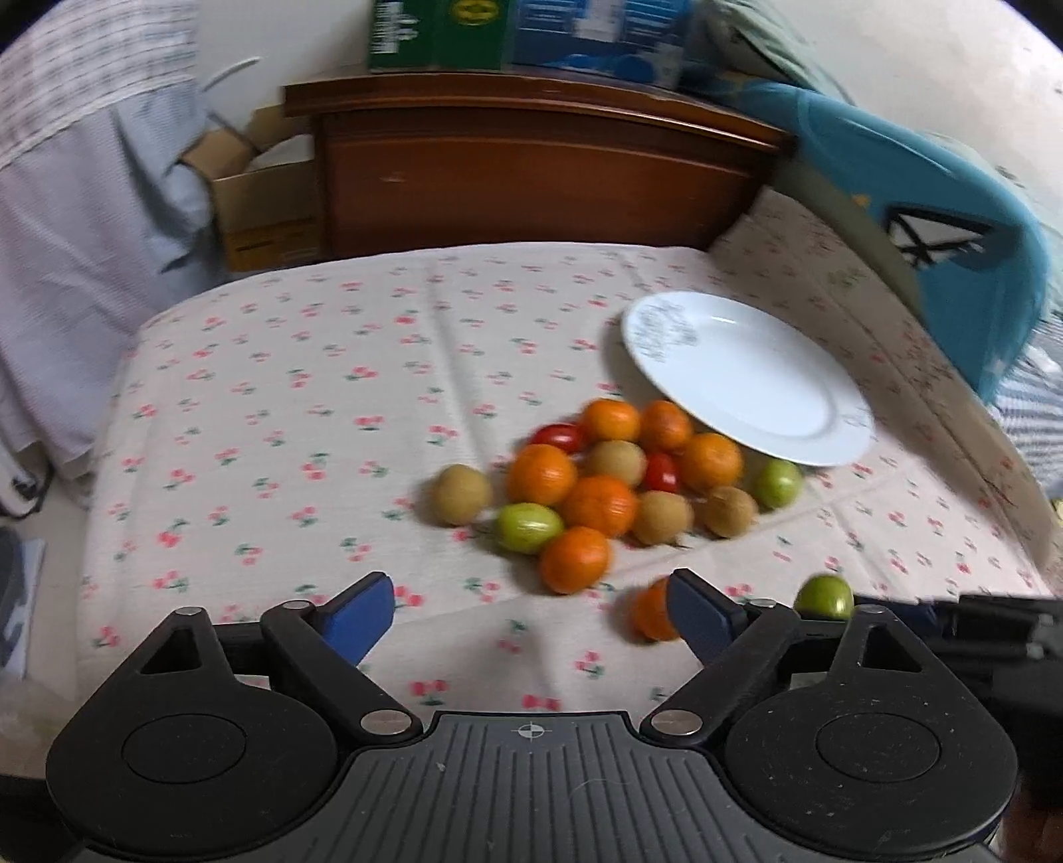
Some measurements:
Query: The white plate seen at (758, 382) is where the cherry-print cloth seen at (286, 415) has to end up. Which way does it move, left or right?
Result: Right
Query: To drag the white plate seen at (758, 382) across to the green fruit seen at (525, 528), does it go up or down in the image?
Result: Down
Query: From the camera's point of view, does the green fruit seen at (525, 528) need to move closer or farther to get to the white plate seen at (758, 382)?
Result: Farther
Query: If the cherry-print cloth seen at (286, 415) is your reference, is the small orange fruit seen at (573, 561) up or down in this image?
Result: Down
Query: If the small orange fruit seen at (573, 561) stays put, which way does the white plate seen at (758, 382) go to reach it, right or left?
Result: Left
